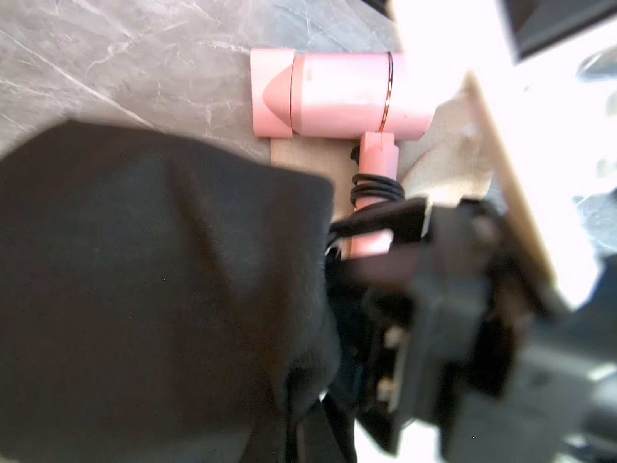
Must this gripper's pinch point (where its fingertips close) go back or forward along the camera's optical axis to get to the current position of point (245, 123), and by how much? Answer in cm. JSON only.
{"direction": "forward", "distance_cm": 17.1}

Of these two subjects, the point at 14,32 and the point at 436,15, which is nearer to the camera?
the point at 436,15

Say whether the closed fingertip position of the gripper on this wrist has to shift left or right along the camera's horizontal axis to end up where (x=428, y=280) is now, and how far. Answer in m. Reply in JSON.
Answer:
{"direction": "right", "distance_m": 0.039}

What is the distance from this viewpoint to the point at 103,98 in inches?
9.97

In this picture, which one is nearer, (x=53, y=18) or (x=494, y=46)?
(x=494, y=46)

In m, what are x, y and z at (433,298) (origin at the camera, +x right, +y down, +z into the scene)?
(0.032, 0.016, 0.070)

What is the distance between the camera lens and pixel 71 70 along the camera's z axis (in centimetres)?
25.3

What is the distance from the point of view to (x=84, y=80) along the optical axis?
9.96 inches

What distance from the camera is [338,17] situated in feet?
0.96

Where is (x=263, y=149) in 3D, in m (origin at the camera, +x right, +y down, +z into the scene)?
(-0.048, -0.080, 0.265)

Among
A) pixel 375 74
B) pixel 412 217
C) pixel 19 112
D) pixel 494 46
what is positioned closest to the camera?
pixel 494 46

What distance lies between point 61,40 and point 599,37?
40.8 centimetres

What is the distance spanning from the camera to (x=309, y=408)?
0.07m

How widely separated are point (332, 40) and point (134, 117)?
227 millimetres

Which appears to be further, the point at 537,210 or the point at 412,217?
the point at 412,217

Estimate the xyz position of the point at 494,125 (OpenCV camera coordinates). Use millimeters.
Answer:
(47, -25, 69)

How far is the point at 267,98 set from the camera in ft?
0.76

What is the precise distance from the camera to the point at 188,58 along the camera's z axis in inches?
10.53

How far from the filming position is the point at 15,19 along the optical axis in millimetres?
252

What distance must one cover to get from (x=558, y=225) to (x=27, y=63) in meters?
0.43

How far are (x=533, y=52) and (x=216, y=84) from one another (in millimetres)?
276

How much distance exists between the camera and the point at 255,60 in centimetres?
22.1

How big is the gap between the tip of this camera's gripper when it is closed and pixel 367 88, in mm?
198

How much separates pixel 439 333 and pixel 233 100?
0.28m

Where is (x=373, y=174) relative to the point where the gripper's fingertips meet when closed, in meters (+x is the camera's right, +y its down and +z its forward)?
(0.060, -0.093, 0.124)

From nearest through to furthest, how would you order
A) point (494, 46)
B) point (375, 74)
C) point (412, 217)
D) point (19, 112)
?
point (494, 46) → point (412, 217) → point (375, 74) → point (19, 112)

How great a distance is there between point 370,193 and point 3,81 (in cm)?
38.4
